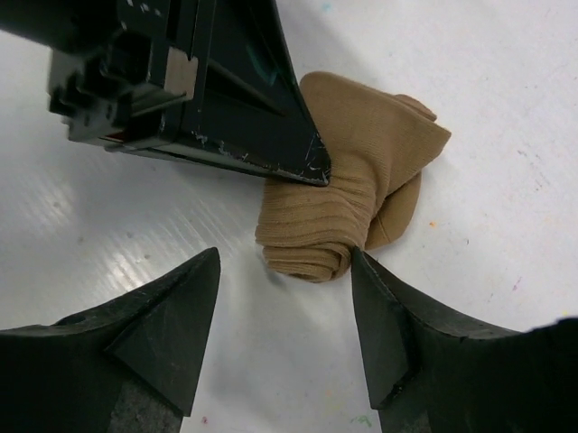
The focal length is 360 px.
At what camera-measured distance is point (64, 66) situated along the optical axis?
0.104m

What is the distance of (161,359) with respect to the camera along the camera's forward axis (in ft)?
0.280

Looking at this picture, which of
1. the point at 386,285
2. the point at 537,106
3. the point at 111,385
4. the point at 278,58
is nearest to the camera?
the point at 111,385

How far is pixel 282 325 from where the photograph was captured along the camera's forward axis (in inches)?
7.12

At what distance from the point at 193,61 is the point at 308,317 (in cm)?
13.7

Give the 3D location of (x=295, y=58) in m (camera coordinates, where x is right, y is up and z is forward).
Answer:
(0.000, 0.091, 0.206)

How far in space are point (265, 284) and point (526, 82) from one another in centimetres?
20.1

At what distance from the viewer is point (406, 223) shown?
0.587 feet

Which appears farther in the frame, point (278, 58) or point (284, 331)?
point (284, 331)

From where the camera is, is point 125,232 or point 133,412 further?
point 125,232

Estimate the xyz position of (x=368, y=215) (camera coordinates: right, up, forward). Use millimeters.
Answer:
(32, 0, 160)

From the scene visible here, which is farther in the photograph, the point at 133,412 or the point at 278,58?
the point at 278,58

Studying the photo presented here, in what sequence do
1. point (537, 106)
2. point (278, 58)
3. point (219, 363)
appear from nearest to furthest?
point (278, 58)
point (219, 363)
point (537, 106)

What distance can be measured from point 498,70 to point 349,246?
0.158 meters

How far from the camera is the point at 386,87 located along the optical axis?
209 millimetres

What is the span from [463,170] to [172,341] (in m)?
0.181

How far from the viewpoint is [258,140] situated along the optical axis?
0.127 meters

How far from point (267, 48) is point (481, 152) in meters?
0.146

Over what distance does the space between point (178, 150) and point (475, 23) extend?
21.3 centimetres

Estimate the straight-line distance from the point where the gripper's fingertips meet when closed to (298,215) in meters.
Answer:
0.020

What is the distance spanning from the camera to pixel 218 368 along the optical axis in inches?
6.88

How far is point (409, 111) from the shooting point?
156mm

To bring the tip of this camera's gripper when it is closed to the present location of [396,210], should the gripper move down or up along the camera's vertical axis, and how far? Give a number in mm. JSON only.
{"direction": "up", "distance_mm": 20}

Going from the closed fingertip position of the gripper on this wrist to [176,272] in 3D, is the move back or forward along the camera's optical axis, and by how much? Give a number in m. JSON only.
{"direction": "back", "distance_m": 0.034}

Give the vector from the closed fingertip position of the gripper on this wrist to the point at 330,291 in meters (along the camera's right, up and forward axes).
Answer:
(0.023, -0.022, 0.037)

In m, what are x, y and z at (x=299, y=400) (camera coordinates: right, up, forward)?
(0.001, -0.092, 0.176)

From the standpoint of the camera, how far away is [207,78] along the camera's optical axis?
108 mm
